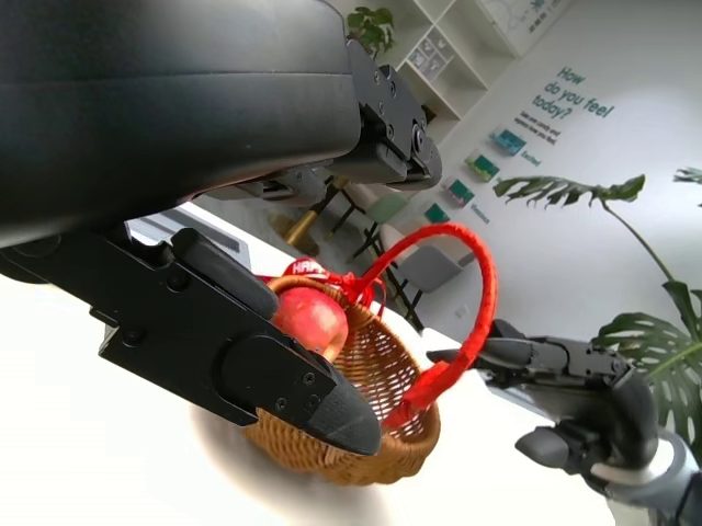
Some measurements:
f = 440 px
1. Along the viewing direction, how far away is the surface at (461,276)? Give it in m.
3.30 m or so.
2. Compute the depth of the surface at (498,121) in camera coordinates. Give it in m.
About 3.61 m.
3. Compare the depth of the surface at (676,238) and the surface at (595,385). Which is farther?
It's the surface at (676,238).
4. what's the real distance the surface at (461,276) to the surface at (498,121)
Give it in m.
Best guess: 1.38 m.
